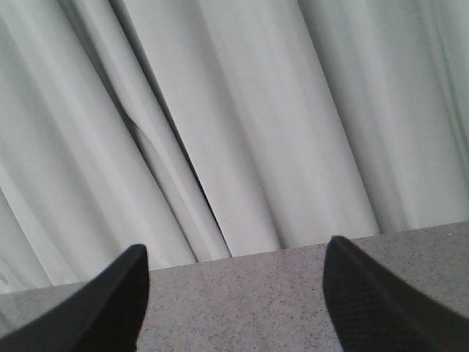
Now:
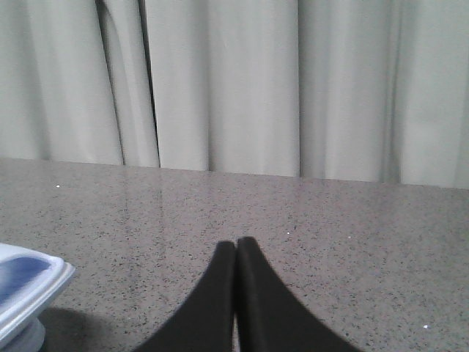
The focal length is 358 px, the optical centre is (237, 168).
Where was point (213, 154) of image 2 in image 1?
[280, 229]
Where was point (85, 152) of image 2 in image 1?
[157, 257]
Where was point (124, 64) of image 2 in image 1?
[169, 171]
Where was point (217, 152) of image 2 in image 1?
[283, 226]
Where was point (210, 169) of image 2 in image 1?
[282, 247]
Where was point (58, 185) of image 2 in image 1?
hidden
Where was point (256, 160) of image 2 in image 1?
[327, 225]
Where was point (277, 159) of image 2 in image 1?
[349, 221]
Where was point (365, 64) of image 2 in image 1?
[419, 104]
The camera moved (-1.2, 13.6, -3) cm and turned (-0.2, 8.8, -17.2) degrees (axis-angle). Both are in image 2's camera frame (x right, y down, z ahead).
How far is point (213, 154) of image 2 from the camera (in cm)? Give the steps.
Same point in image 1: (280, 229)
Lens distortion: small
Corrected for the turn = (280, 229) rotated by (0.2, -8.8, 17.2) degrees = (206, 229)
Disparity in y = 229 - 154 = 75 px
Pixels from centre = 229 - 168 = 61 px
Depth = (focal length * move down - pixels from centre * move ahead) / disparity = (358 * 13.6 - 61 * (-3)) / 75 = (4868.8 - (-183)) / 75 = 5051.8 / 75 = 67.4 cm
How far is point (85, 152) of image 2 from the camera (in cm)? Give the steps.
Same point in image 1: (157, 257)
Lens distortion: small
Corrected for the turn = (157, 257) rotated by (0.2, -8.8, 17.2) degrees = (73, 223)
Disparity in y = 223 - 152 = 71 px
Pixels from centre = 223 - 168 = 55 px
Depth = (focal length * move down - pixels from centre * move ahead) / disparity = (358 * 13.6 - 55 * (-3)) / 71 = (4868.8 - (-165)) / 71 = 5033.8 / 71 = 70.9 cm
